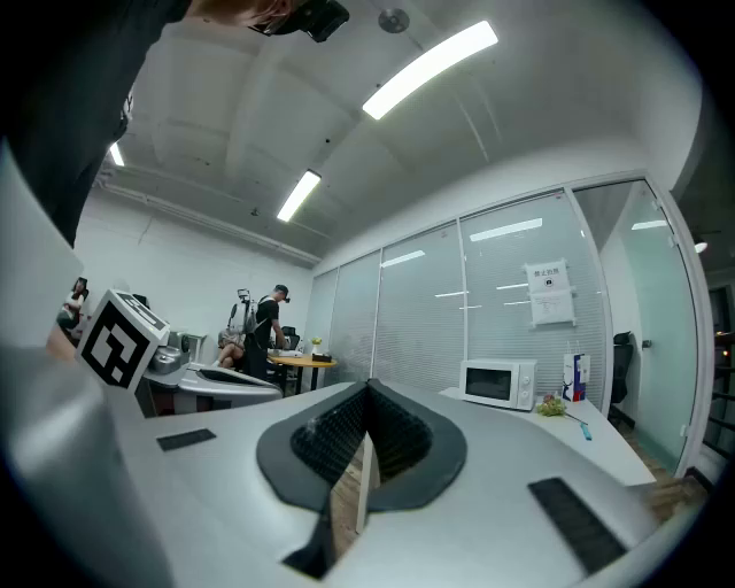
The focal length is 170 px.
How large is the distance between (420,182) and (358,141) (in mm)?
1047

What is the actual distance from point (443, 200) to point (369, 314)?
1651 mm

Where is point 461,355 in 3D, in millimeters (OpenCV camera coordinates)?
(764, 488, 1292)

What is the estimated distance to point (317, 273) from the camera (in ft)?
12.19

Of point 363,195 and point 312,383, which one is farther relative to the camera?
point 363,195

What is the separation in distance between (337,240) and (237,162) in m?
2.45

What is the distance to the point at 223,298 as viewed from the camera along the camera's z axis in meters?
2.78

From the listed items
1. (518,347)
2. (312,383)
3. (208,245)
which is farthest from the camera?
(208,245)

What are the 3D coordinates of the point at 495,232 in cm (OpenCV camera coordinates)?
(111.7, -55.9, 127.8)

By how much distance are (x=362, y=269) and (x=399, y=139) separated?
6.287 ft

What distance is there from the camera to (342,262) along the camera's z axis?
3.01 m

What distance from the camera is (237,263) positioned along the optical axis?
3023mm

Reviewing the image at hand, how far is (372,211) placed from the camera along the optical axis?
2.75 metres

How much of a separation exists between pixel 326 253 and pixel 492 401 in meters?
3.60

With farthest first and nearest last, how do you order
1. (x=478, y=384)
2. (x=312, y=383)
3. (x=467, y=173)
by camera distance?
1. (x=312, y=383)
2. (x=467, y=173)
3. (x=478, y=384)

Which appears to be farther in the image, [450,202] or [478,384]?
[450,202]

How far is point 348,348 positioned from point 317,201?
9.149 ft

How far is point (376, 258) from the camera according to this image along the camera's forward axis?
7.865ft

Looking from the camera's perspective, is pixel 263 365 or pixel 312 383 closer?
pixel 263 365

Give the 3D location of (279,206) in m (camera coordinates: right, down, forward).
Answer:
(-1.909, -1.945, 3.276)

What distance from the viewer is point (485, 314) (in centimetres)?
123.1

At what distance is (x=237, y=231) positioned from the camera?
2725mm

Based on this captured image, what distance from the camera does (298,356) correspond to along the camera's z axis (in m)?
2.17
